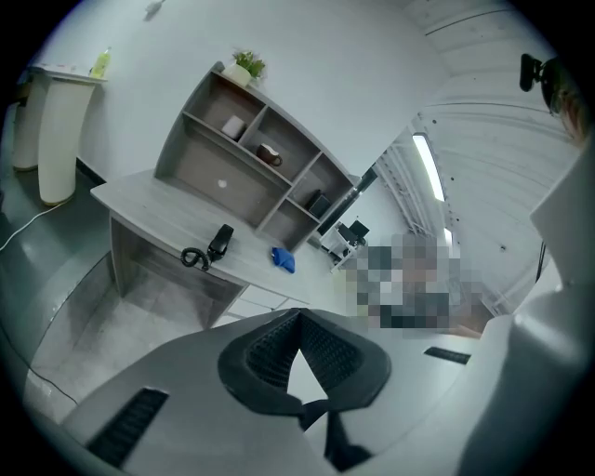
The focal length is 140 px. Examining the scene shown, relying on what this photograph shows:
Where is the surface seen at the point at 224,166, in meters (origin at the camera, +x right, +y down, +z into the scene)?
(-0.386, -0.382, 0.646)

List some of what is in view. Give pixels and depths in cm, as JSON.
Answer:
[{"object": "handset", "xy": [220, 241], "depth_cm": 44.8}]

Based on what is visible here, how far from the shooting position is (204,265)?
375mm

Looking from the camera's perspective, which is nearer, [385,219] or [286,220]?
[286,220]

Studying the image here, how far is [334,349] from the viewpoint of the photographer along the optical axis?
2.74 inches

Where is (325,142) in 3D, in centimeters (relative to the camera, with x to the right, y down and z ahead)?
(15.7, -53.6, 68.4)

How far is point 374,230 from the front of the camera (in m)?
4.015

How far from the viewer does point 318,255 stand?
348.8 centimetres

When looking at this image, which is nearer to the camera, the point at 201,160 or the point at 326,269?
the point at 201,160

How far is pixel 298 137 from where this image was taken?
605 mm

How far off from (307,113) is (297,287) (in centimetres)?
89.1

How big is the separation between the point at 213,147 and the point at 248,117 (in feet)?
0.763

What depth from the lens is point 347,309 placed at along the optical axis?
2272mm

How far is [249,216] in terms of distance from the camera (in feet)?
2.681

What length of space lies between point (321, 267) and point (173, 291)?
8.755ft

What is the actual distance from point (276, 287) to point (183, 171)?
78.3cm

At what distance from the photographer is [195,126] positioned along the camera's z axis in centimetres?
49.2

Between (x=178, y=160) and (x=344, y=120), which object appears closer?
(x=178, y=160)
